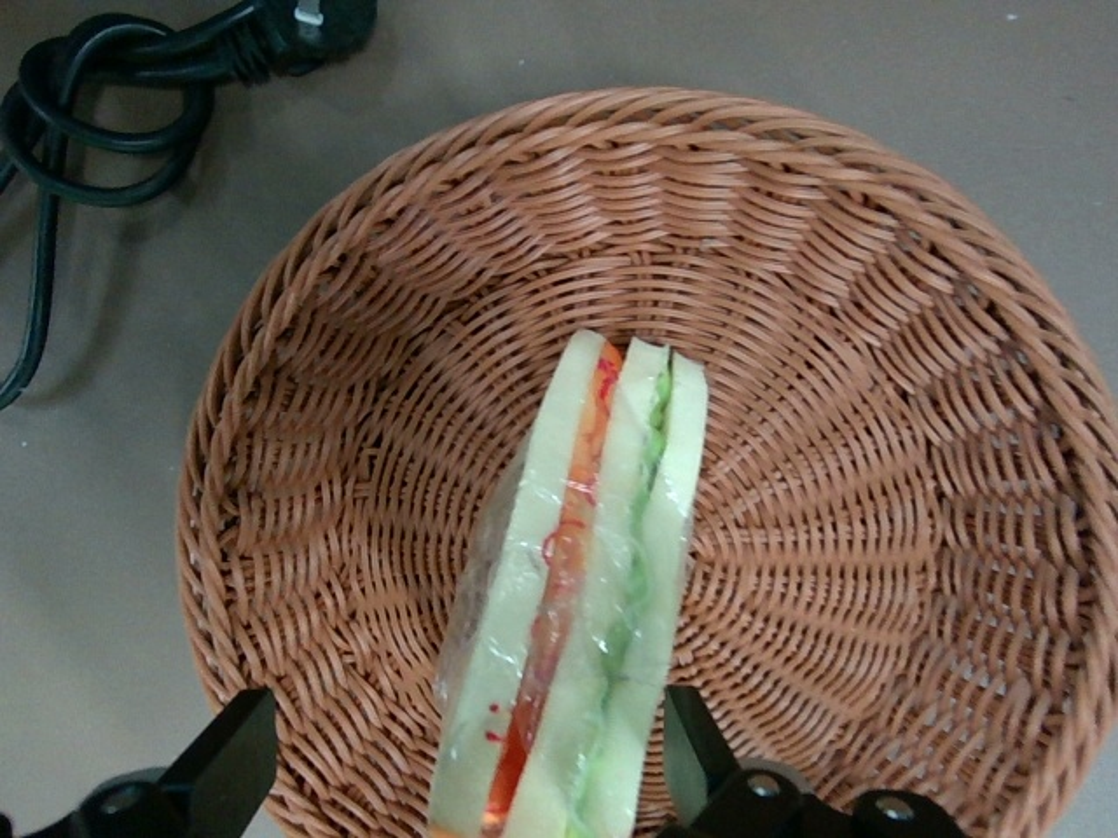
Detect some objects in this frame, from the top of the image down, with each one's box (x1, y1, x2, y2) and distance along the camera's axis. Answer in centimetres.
1. black power cord: [0, 0, 377, 410], 23.2 cm
2. brown wicker basket: [178, 89, 1118, 838], 24.1 cm
3. wrapped sandwich: [430, 332, 707, 838], 17.4 cm

